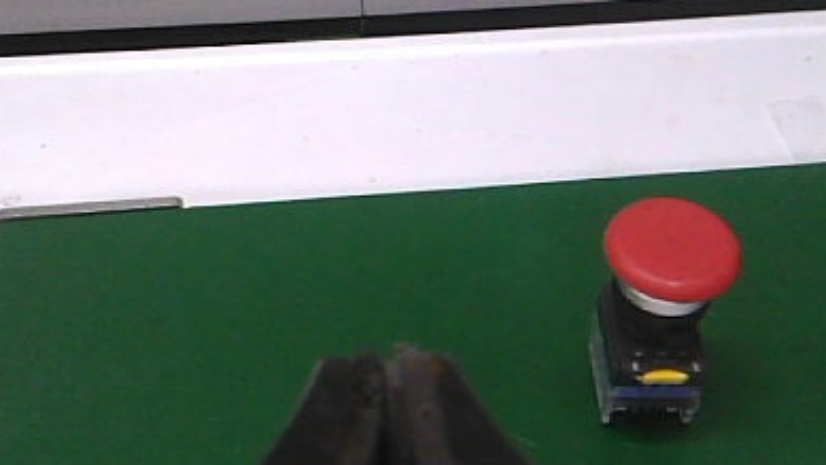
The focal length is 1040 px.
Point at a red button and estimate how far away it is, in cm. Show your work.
Pixel: (669, 245)
Opposite edges: (606, 249), (740, 249)
Apparent span = 740 - 606 = 134 px
True span ≈ 3.9 cm
Distance from the camera = focal length × true span / apparent span = 1040 × 3.9 / 134 = 30.3 cm
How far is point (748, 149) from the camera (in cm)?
52.8
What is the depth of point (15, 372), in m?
0.37
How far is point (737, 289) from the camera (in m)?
0.38
